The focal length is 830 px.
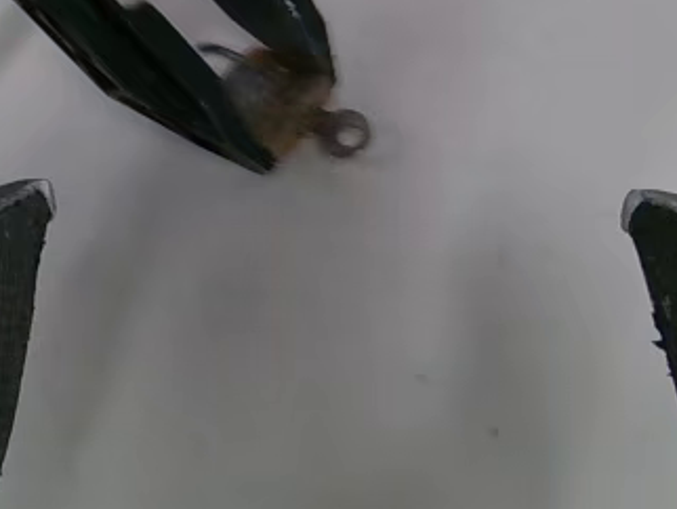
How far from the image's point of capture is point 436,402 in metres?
0.141

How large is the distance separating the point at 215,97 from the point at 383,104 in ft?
0.137

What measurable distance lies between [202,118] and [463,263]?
58 millimetres

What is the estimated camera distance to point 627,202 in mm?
111

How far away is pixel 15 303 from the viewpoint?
0.086 metres

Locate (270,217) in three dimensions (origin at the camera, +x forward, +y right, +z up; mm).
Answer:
(175, -15, 8)

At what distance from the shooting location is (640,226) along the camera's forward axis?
106 mm

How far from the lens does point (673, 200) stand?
101 millimetres

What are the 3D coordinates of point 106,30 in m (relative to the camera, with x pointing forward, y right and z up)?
(0.156, -0.046, 0.044)

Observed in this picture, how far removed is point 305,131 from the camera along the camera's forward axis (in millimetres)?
185

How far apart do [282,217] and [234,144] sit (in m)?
0.019

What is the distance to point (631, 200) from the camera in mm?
108

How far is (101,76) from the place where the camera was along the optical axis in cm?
16.5

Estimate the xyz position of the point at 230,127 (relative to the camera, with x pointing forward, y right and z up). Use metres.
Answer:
(0.168, -0.022, 0.026)

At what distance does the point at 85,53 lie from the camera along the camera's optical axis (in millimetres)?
159
